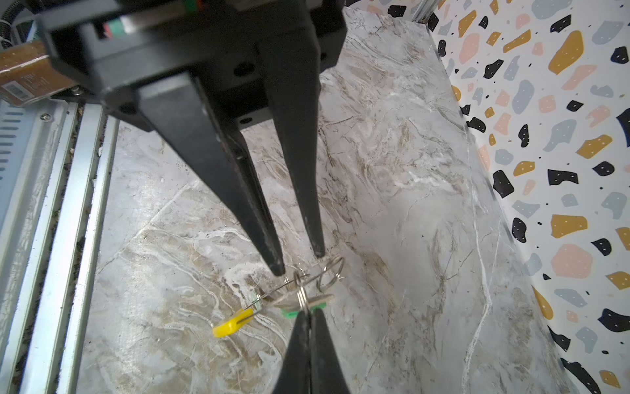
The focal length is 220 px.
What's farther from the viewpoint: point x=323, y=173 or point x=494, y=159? Point x=494, y=159.
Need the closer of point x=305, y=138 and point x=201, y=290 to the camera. Point x=305, y=138.
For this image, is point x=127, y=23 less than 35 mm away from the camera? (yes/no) No.
